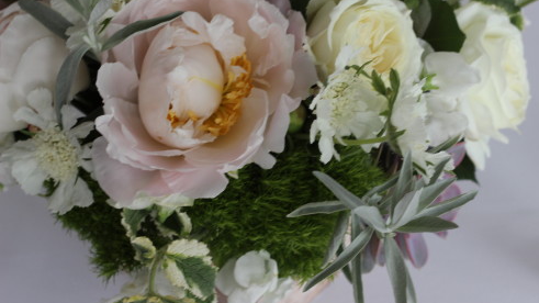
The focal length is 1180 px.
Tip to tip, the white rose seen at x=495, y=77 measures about 3.4 inches.
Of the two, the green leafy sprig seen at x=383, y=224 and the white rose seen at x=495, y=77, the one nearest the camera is the green leafy sprig.
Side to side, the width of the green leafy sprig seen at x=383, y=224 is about 3.7 inches.
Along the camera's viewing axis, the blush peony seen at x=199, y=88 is 20.3 inches out.
